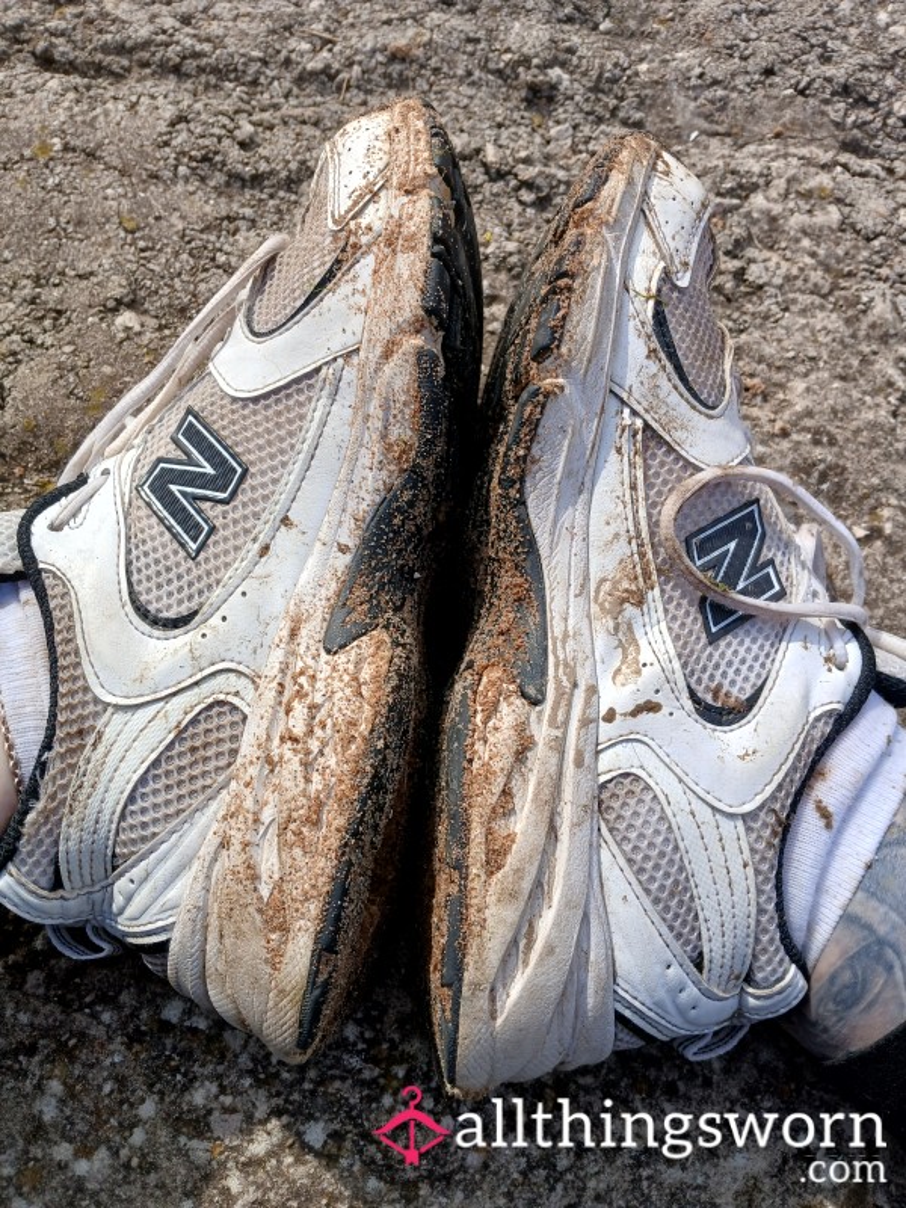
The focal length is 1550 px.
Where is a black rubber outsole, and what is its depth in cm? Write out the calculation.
Position in the image: (509, 544)
Endpoints: (441, 1072), (592, 159)
Size in pixels = √((592 − 441)² + (1072 − 159)²) = 925 px
Actual size ≈ 26.8 cm
Depth = focal length × actual size ÷ size in pixels = 1550 × 26.8 ÷ 925 = 44.9 cm
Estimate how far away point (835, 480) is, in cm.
55.6
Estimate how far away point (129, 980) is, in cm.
50.2
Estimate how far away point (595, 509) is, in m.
0.45
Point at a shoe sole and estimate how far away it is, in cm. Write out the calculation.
Position in the image: (345, 645)
Endpoints: (261, 1038), (435, 117)
Size in pixels = √((435 − 261)² + (1038 − 117)²) = 937 px
Actual size ≈ 26.4 cm
Depth = focal length × actual size ÷ size in pixels = 1550 × 26.4 ÷ 937 = 43.7 cm
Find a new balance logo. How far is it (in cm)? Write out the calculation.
Position in the image: (192, 482)
Endpoints: (177, 539), (207, 425)
Size in pixels = √((207 − 177)² + (539 − 425)²) = 118 px
Actual size ≈ 3.5 cm
Depth = focal length × actual size ÷ size in pixels = 1550 × 3.5 ÷ 118 = 46.0 cm
